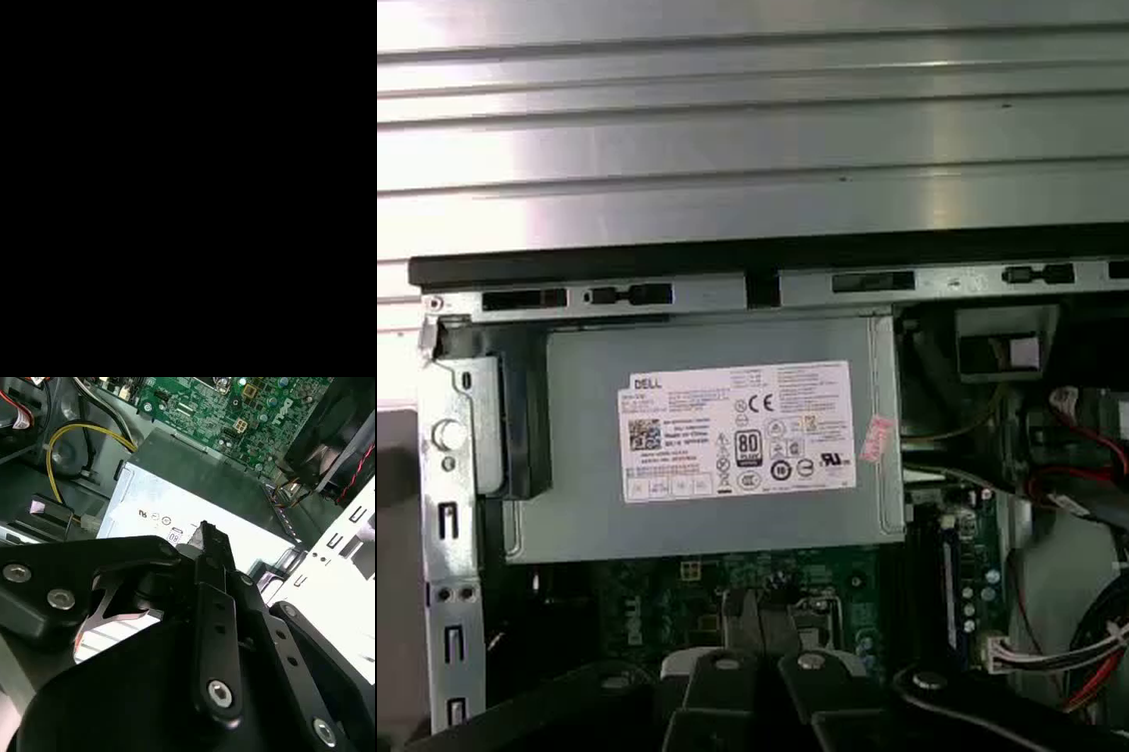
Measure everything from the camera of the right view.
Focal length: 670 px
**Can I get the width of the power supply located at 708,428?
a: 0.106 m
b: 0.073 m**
a: 0.106 m

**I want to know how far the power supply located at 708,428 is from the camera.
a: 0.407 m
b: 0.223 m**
b: 0.223 m

